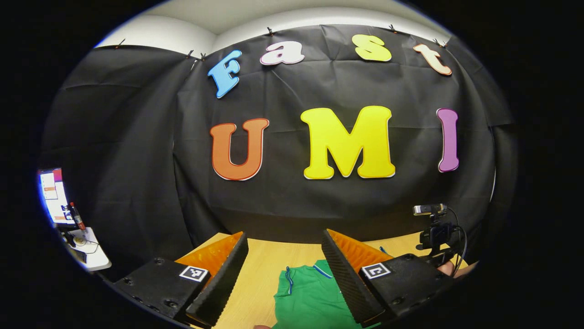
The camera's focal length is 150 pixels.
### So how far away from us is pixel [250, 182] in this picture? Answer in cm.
Its depth is about 53.6 centimetres.

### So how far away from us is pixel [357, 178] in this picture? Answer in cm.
Its depth is about 45.5 centimetres.

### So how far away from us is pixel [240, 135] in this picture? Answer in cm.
Its depth is about 53.1 centimetres.

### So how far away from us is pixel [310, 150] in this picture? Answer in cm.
Its depth is about 47.5 centimetres.

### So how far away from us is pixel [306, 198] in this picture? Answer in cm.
Its depth is about 50.1 centimetres.

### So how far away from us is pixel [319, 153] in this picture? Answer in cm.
Its depth is about 47.0 centimetres.

